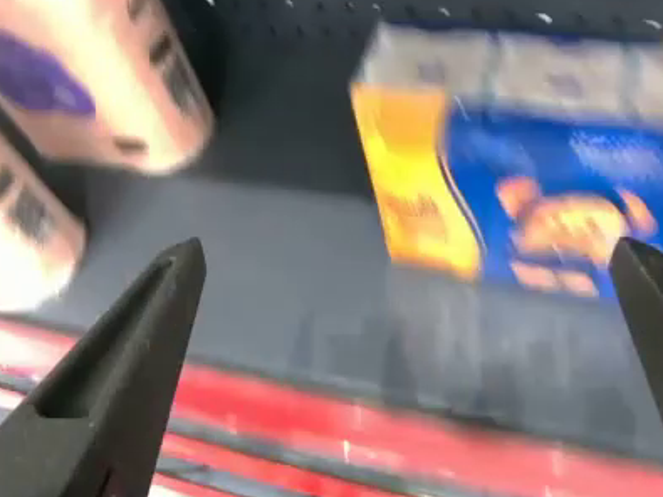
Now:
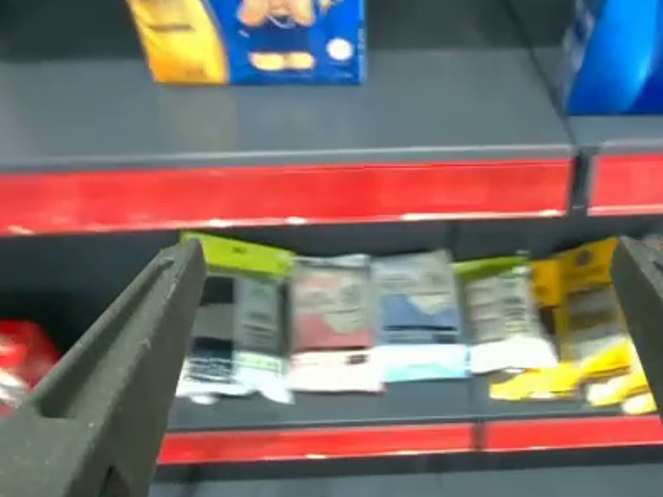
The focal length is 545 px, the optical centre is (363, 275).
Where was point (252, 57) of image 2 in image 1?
[514, 266]
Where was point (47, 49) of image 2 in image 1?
[273, 165]
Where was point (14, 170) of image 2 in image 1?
[234, 377]
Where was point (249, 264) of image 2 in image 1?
hidden
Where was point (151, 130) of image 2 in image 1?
[381, 344]
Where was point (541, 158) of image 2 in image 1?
out of view
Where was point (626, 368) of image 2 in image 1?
out of view
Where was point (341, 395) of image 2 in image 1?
hidden
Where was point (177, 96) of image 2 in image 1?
[412, 285]
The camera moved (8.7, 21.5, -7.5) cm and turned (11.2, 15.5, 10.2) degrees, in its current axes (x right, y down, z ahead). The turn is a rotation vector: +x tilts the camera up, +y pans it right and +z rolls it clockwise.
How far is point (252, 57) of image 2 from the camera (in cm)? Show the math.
Same point in image 1: (514, 266)
Lens distortion: small
Without the rotation = (514, 266) rotated by (-11.2, -15.5, -10.2) degrees = (370, 359)
Disparity in y = 359 - 57 = 302 px
Pixels from centre = 359 - 275 = 84 px
Depth = (focal length * move down - pixels from centre * move ahead) / disparity = (545 * 21.5 - 84 * (-7.5)) / 302 = (11717.5 - (-630)) / 302 = 12347.5 / 302 = 40.9 cm
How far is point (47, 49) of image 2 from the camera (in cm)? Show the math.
Same point in image 1: (273, 165)
Lens distortion: small
Without the rotation = (273, 165) rotated by (-11.2, -15.5, -10.2) degrees = (104, 301)
Disparity in y = 301 - 49 = 252 px
Pixels from centre = 301 - 275 = 26 px
Depth = (focal length * move down - pixels from centre * move ahead) / disparity = (545 * 21.5 - 26 * (-7.5)) / 252 = (11717.5 - (-195)) / 252 = 11912.5 / 252 = 47.3 cm
